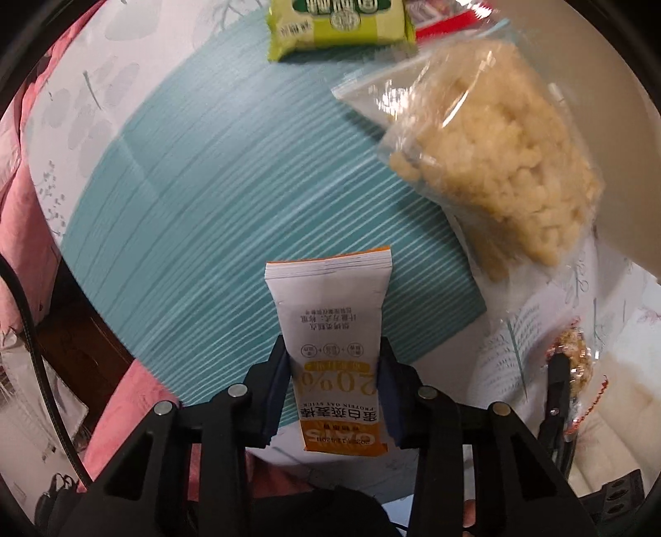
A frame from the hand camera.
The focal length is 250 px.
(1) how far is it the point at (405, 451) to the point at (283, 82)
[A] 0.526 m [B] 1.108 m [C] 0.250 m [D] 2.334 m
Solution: [C]
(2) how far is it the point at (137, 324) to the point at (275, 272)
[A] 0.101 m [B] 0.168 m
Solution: [A]
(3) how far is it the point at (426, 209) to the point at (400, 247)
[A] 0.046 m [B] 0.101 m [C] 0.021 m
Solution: [C]
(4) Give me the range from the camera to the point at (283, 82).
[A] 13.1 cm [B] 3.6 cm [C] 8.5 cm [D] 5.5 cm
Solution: [C]
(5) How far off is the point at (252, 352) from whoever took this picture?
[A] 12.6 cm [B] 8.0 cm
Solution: [A]
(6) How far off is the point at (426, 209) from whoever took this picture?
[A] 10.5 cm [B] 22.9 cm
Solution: [A]
